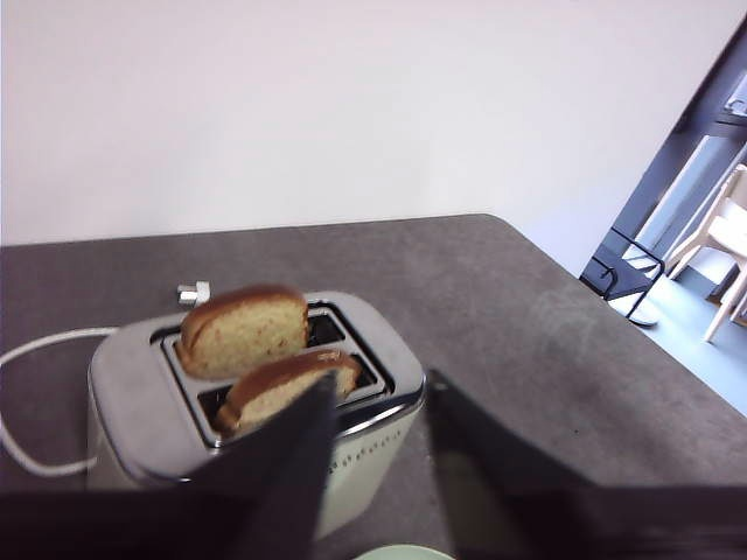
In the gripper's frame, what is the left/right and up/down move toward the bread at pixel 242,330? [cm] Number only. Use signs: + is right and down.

(-10.8, 10.7)

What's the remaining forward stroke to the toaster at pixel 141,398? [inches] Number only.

7.7

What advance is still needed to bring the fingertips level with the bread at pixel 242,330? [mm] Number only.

254

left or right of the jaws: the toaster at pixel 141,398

left

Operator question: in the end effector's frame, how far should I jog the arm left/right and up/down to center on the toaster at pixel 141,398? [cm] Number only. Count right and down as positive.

(-16.4, 13.0)

